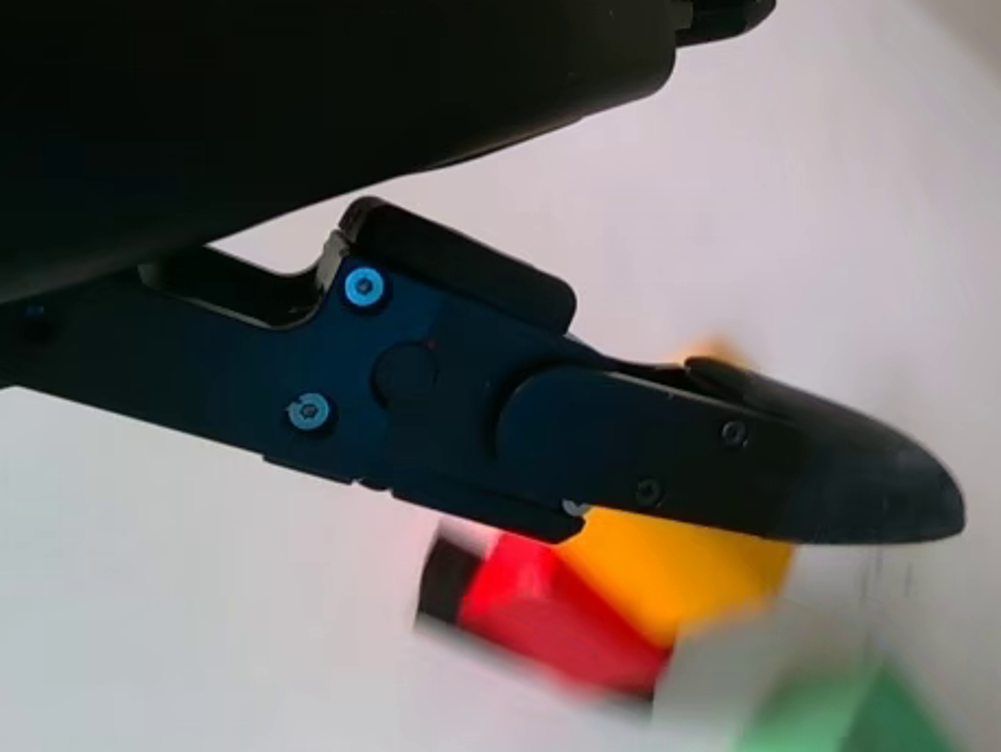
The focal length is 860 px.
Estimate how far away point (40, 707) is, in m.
0.184
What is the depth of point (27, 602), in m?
0.190
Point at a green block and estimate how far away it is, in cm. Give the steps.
Position in the image: (844, 739)
Endpoints: (742, 736), (943, 736)
Size in pixels = 943 - 742 = 201 px
Real size ~ 6.1 cm
Depth = focal length * real size / size in pixels = 860 * 6.1 / 201 = 26.1 cm
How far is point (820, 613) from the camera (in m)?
0.315
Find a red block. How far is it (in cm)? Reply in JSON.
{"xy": [527, 604], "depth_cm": 21.4}
